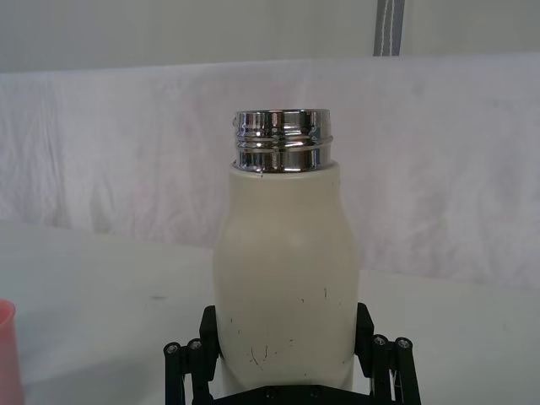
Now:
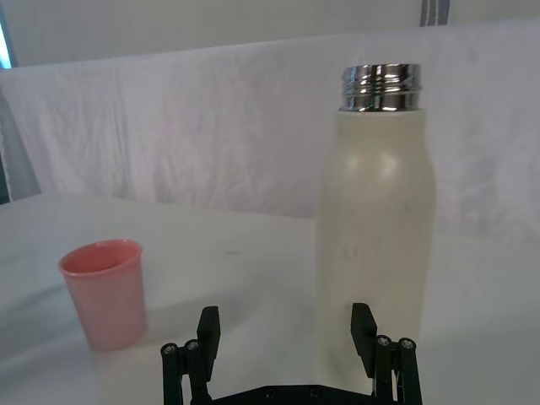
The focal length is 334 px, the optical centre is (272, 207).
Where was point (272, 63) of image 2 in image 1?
[218, 87]
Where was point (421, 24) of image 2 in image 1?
[374, 53]
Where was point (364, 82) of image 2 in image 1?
[257, 133]
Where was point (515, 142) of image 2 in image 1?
[463, 179]
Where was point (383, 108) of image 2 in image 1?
[284, 168]
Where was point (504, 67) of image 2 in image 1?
[451, 104]
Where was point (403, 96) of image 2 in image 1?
[309, 152]
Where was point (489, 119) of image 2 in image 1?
[438, 155]
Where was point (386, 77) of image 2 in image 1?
[284, 128]
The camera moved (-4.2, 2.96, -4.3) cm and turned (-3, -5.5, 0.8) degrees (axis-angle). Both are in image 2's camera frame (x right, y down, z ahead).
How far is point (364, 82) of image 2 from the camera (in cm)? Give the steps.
In image 1: (257, 133)
Lens distortion: small
Corrected for the turn = (257, 133) rotated by (3, 5.5, -0.8) degrees = (288, 114)
Shift in x = 288 - 364 = -76 px
Pixels from centre = 288 - 272 = 16 px
Depth = (focal length × move right - pixels from centre × move ahead) / shift = (334 × (-4.2) - 16 × (-4.3)) / (-76) = (-1402.8 - (-68.8)) / (-76) = -1334 / (-76) = 17.6 cm
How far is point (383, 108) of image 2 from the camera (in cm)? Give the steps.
In image 1: (284, 168)
Lens distortion: small
Corrected for the turn = (284, 168) rotated by (3, 5.5, -0.8) degrees = (316, 149)
Shift in x = 316 - 383 = -67 px
Pixels from centre = 316 - 272 = 44 px
Depth = (focal length × move right - pixels from centre × move ahead) / shift = (334 × (-4.2) - 44 × (-4.3)) / (-67) = (-1402.8 - (-189.2)) / (-67) = -1213.6 / (-67) = 18.1 cm
